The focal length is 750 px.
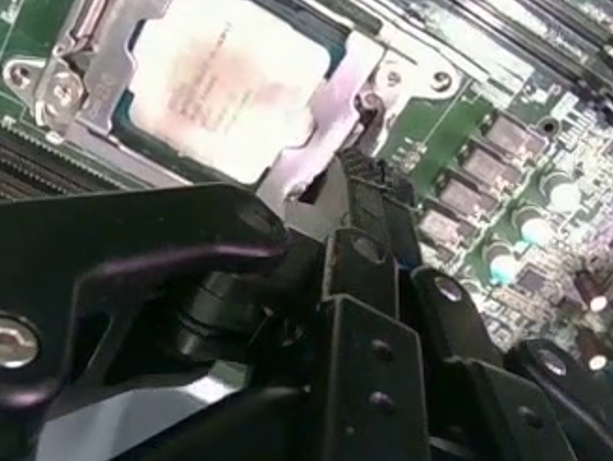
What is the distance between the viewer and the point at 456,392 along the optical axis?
0.331 ft

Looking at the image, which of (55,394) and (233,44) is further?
(233,44)

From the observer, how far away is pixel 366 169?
0.153 meters

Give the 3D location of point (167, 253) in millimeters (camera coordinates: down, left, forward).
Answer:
(3, 17, 94)

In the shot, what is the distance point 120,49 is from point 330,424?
135mm

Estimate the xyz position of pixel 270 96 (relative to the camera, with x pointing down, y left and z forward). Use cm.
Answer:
(-3.4, 0.9, 18.7)

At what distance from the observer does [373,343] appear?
0.302 feet

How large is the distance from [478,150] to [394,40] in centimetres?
3.6

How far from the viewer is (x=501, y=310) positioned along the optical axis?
226mm

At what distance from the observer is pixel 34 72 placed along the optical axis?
19.4cm

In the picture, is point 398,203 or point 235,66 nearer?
point 398,203

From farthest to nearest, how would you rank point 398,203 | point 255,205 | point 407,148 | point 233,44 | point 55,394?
point 407,148 → point 233,44 → point 398,203 → point 255,205 → point 55,394

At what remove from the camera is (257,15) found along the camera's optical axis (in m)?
0.178

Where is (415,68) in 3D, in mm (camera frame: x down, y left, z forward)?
(-41, -27, 188)

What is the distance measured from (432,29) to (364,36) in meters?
0.018

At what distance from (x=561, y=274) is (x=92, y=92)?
0.142m

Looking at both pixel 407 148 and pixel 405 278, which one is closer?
pixel 405 278

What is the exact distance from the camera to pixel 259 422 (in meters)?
0.081

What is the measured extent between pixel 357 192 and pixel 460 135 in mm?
68

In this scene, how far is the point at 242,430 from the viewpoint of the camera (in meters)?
0.078

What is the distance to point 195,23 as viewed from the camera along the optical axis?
180mm

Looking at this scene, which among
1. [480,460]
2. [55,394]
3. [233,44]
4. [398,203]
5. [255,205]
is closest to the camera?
[55,394]
